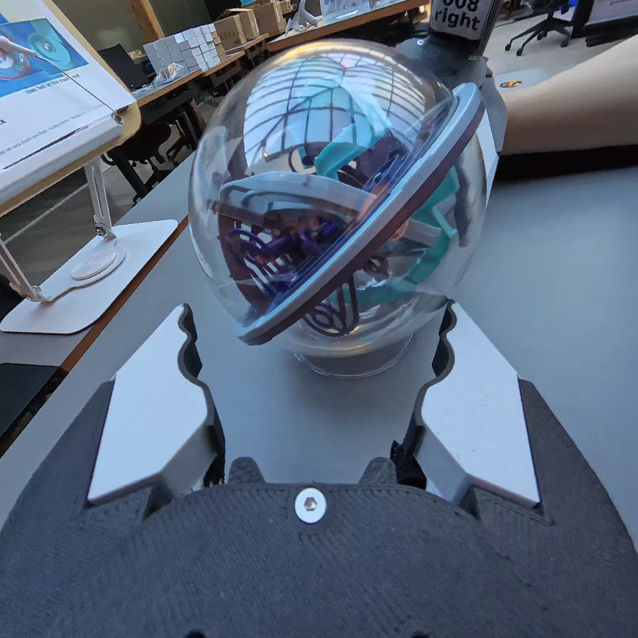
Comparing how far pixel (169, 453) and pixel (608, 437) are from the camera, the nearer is pixel (169, 453).
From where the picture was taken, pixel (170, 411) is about 7.2 cm away.
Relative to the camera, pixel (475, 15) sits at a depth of 18.1 cm.
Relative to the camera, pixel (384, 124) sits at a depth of 10.1 cm.
